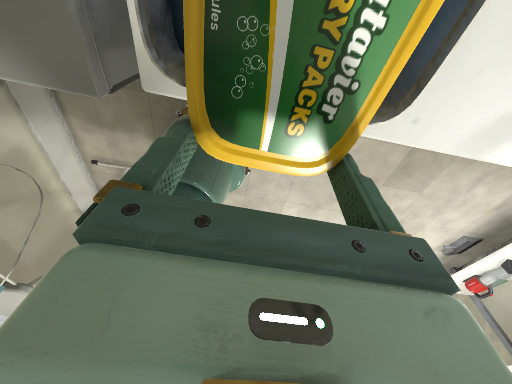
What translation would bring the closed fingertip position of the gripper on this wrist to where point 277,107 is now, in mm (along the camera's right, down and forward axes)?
(4, -17, -30)

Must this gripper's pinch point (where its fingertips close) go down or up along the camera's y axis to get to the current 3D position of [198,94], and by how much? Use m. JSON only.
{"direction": "up", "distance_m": 0.023}

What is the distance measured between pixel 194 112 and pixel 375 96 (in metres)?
0.104

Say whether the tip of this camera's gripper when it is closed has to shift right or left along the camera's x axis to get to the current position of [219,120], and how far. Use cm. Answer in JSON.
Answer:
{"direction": "left", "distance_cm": 3.1}

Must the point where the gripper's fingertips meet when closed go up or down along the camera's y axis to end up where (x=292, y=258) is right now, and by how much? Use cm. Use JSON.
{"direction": "down", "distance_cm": 5.1}

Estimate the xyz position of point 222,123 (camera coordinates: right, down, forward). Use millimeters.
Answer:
(-21, -43, 126)

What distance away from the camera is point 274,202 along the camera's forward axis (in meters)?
1.556

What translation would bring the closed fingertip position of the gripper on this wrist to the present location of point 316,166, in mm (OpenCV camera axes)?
(35, 14, -5)

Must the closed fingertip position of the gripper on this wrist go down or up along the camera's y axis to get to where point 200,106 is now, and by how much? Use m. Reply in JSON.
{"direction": "up", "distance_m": 0.019}

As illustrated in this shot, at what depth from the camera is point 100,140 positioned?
1.249 meters

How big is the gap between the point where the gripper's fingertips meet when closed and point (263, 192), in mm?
1342

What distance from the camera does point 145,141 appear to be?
1242 mm

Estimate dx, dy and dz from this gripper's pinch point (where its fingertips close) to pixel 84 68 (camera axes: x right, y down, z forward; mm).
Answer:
(-200, -106, 77)

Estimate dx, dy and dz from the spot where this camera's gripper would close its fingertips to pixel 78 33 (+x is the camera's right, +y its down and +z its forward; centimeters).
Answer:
(-18.9, -12.9, 5.6)

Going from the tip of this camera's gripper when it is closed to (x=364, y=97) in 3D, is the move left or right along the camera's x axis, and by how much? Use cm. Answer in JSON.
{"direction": "right", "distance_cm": 5.3}

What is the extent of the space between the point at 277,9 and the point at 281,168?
8.6 centimetres

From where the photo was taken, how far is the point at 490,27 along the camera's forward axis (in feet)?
0.623

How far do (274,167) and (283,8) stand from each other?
8.5 centimetres

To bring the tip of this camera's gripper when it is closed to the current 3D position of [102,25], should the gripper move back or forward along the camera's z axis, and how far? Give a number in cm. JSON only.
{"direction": "forward", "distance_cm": 8.1}

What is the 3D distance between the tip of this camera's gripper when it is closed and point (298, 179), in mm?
1281
